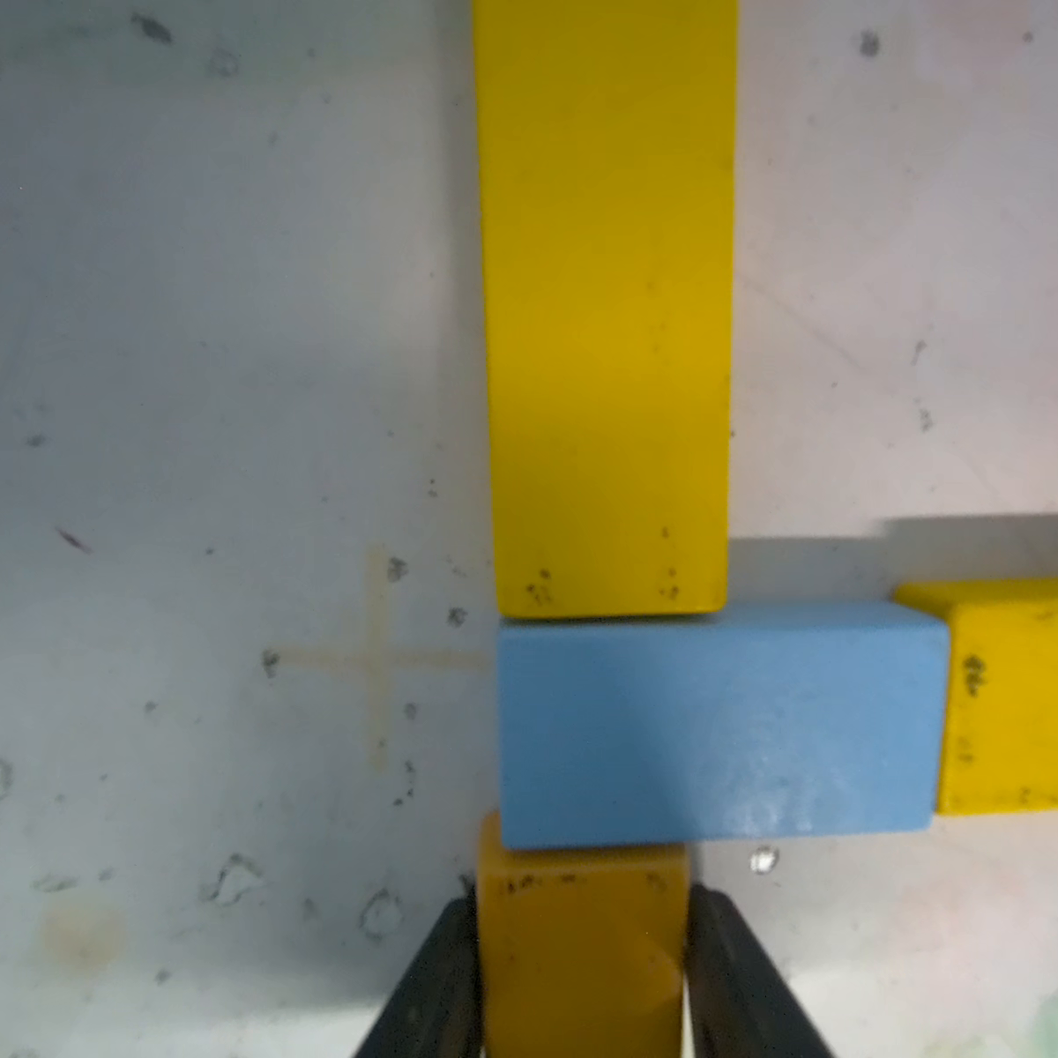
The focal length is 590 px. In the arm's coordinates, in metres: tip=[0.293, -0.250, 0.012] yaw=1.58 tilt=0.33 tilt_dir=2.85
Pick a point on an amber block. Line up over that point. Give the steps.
Amber block: at (584, 962)
Where the gripper would land: (589, 898)
Error right in the picture ≈ -0.002 m
Error up in the picture ≈ 0.003 m
Picture right, in the arm's axes = (cos(yaw), sin(yaw)) = (cos(1.58), sin(1.58)) = (-0.009, 1.000)
Picture up, in the arm's axes = (-sin(yaw), cos(yaw)) = (-1.000, -0.009)
Move = error right * picture right + error up * picture up = -0.002 * (-0.009, 1.000) + 0.003 * (-1.000, -0.009) = (-0.003, -0.002) m
New position = tip + move = (0.293, -0.250) + (-0.003, -0.002) = (0.290, -0.252) m
Length of the move = sqrt((-0.003)^2 + (-0.002)^2) = 0.004 m
Lined up before the move (within 0.02 m)? 0.004 < 0.02, so yes
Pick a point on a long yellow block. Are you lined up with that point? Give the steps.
Long yellow block: at (606, 303)
Where the gripper would land: (589, 898)
Error right in the picture ≈ 0.001 m
Error up in the picture ≈ 0.081 m
Picture right, in the arm's axes = (cos(yaw), sin(yaw)) = (cos(1.58), sin(1.58)) = (-0.009, 1.000)
Picture up, in the arm's axes = (-sin(yaw), cos(yaw)) = (-1.000, -0.009)
Move = error right * picture right + error up * picture up = 0.001 * (-0.009, 1.000) + 0.081 * (-1.000, -0.009) = (-0.081, 0.000) m
New position = tip + move = (0.293, -0.250) + (-0.081, 0.000) = (0.212, -0.250) m
Length of the move = sqrt((-0.081)^2 + 0.000^2) = 0.081 m
Lined up (within 0.02 m)? 0.081 >= 0.02, so no
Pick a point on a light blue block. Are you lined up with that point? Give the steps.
Light blue block: at (715, 724)
Where the gripper would land: (589, 898)
Error right in the picture ≈ 0.014 m
Error up in the picture ≈ 0.034 m
Picture right, in the arm's axes = (cos(yaw), sin(yaw)) = (cos(1.58), sin(1.58)) = (-0.009, 1.000)
Picture up, in the arm's axes = (-sin(yaw), cos(yaw)) = (-1.000, -0.009)
Move = error right * picture right + error up * picture up = 0.014 * (-0.009, 1.000) + 0.034 * (-1.000, -0.009) = (-0.034, 0.014) m
New position = tip + move = (0.293, -0.250) + (-0.034, 0.014) = (0.259, -0.236) m
Length of the move = sqrt((-0.034)^2 + 0.014^2) = 0.037 m
Lined up (within 0.02 m)? 0.037 >= 0.02, so no
